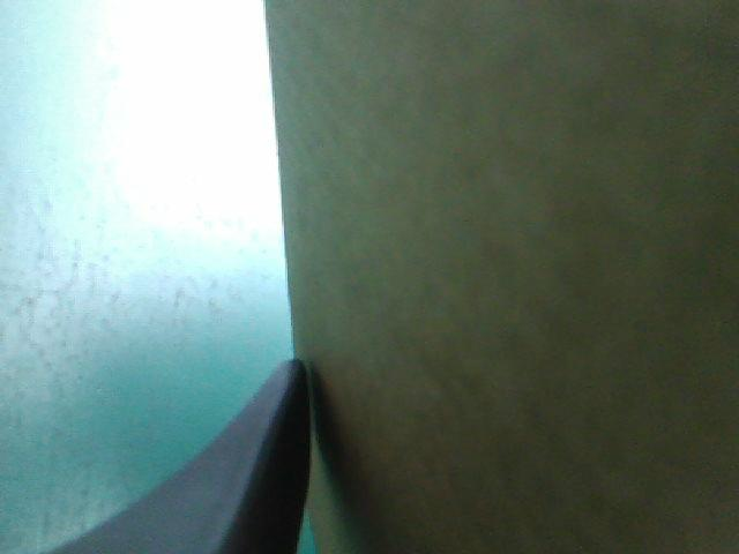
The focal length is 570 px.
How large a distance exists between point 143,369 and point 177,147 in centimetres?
12.6

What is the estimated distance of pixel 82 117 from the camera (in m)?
0.308

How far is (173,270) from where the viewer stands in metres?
0.311

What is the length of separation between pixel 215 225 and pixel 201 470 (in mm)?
263

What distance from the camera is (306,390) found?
0.107 meters

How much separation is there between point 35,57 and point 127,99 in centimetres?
4.8

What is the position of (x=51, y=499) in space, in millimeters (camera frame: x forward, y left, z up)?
(266, 144, -116)

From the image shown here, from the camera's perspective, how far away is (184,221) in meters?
0.321

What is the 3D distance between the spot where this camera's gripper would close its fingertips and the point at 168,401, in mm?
209

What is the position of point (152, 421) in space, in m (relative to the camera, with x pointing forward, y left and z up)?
(0.290, 0.107, -0.088)

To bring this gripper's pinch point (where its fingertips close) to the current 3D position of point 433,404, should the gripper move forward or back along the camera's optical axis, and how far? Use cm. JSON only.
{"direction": "back", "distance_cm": 6.2}

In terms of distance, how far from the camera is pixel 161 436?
0.953 ft

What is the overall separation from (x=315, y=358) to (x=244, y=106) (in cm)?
27.6

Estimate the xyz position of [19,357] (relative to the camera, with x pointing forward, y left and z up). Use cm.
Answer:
(27.1, 16.2, -5.1)

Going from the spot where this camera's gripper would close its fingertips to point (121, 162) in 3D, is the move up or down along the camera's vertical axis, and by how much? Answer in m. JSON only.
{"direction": "up", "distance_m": 0.079}

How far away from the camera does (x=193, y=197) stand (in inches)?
12.87

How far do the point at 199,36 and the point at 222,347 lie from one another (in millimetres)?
190

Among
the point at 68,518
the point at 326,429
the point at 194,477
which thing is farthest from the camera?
the point at 68,518

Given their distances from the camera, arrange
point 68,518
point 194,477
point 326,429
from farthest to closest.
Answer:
point 68,518 → point 326,429 → point 194,477

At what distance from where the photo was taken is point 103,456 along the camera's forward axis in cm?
27.8

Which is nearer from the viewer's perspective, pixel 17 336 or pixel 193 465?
pixel 193 465

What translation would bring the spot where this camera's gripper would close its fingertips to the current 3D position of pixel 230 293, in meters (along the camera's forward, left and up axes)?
(0.205, 0.078, 0.006)

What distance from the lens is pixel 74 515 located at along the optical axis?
269 mm

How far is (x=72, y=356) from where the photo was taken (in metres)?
0.280
